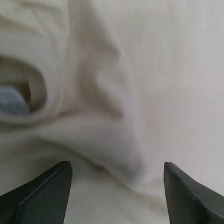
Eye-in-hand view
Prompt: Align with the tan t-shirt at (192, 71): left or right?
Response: right

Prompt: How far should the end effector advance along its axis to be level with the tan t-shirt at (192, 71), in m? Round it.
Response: 0.07 m

